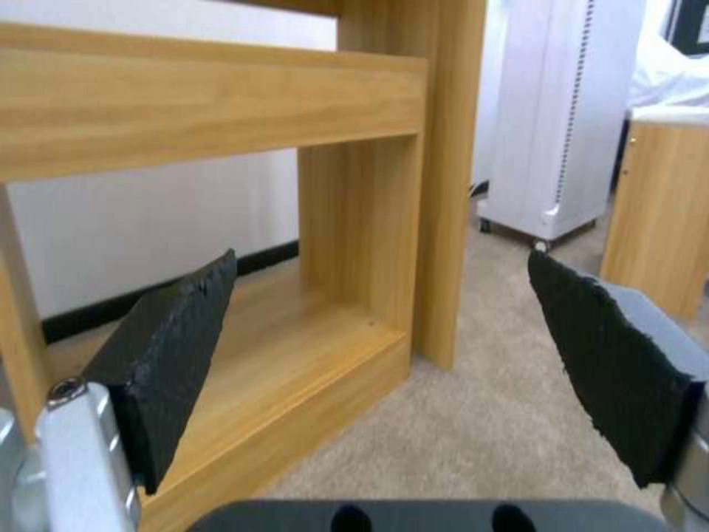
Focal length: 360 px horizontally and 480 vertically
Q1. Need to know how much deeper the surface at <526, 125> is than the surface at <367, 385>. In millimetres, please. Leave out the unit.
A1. 580

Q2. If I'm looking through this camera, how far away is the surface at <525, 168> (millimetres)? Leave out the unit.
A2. 1276

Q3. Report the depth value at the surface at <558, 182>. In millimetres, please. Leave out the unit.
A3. 1202

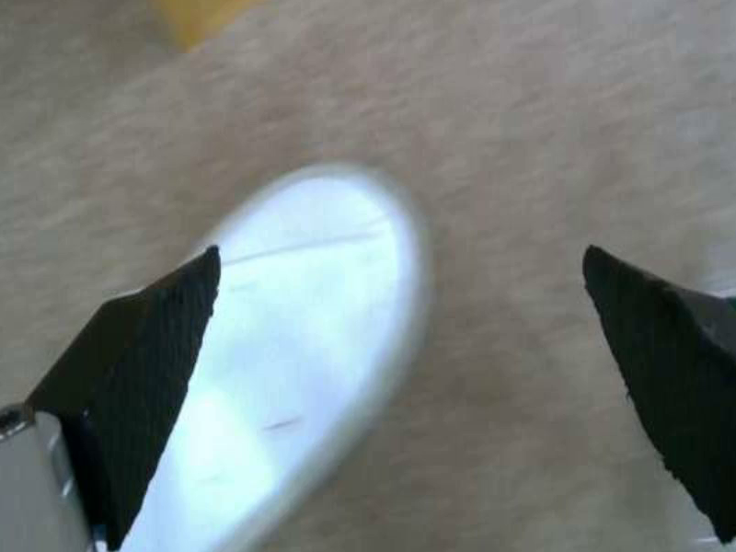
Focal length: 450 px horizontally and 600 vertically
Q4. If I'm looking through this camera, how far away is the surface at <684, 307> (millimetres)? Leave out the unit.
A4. 87

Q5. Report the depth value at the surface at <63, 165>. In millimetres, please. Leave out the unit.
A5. 256

